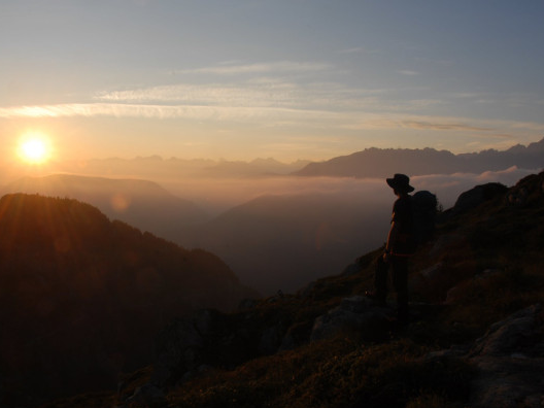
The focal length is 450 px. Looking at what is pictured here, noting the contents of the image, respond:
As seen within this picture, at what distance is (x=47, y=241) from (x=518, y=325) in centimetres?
7927

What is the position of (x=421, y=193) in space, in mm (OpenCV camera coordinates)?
(8501, -612, 25775)

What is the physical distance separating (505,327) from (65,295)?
237 feet

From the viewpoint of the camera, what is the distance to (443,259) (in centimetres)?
2126

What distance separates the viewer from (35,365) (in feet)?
186

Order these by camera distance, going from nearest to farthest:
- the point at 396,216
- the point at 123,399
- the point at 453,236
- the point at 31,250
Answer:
1. the point at 396,216
2. the point at 123,399
3. the point at 453,236
4. the point at 31,250

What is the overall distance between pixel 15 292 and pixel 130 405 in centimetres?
6492

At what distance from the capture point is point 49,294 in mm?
68011

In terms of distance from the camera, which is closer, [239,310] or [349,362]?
[349,362]

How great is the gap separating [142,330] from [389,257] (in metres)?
70.8

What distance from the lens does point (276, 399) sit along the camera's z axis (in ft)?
28.1

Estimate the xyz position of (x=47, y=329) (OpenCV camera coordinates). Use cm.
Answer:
(-3258, 1821, 6370)

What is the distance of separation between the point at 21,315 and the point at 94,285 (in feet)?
51.8

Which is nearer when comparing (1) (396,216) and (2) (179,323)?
(1) (396,216)

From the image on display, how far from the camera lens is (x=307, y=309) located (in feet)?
65.1

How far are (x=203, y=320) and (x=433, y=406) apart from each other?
16.1m

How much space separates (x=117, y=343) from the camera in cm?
7077

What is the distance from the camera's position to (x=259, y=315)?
21.7m

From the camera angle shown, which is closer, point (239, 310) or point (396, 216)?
point (396, 216)

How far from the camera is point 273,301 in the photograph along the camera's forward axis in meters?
26.6

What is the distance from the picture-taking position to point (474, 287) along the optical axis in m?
14.7

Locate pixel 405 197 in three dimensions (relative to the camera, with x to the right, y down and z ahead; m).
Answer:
(3.64, -0.18, 12.39)

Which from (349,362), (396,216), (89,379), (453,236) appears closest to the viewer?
(349,362)
